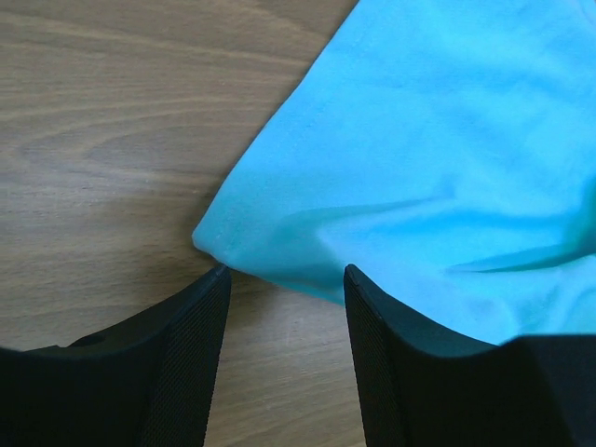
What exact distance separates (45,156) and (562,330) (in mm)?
271

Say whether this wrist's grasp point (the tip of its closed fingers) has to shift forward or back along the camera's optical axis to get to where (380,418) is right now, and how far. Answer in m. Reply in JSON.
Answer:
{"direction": "back", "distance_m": 0.068}

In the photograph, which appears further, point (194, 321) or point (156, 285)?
point (156, 285)

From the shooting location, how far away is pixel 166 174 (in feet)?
0.524

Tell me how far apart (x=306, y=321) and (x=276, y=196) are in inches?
2.58

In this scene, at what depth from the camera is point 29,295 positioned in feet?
0.476

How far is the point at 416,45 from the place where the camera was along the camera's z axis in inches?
7.81

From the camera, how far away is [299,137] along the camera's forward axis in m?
0.178

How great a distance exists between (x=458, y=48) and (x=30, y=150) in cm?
22.0

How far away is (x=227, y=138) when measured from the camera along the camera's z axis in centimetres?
16.8

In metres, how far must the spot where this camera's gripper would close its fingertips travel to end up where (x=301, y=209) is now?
0.039

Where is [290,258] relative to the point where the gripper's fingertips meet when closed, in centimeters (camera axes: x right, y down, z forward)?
(0.2, -0.5, 1.7)

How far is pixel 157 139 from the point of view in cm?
15.8

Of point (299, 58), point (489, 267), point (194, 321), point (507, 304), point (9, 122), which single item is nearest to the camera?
point (194, 321)

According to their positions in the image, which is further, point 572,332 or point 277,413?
point 572,332

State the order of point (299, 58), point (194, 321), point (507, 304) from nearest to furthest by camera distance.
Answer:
point (194, 321), point (299, 58), point (507, 304)

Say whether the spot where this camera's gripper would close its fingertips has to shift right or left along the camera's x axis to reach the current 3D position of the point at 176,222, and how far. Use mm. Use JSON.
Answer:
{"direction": "left", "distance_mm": 49}

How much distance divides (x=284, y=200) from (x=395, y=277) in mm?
70

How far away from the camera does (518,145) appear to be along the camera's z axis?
22.6 cm

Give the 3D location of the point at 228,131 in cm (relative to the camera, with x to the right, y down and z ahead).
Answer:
(-3.3, -4.4, 16.8)

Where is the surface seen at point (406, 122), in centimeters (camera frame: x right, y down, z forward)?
(5.8, -5.8, 19.9)

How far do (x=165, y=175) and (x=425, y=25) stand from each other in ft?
0.529

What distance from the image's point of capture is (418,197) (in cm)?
20.3

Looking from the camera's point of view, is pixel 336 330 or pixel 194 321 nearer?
pixel 194 321

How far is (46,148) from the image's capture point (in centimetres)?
14.4

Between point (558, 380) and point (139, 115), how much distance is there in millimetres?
166

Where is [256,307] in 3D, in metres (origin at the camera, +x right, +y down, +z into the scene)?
(-0.021, 0.039, 0.177)
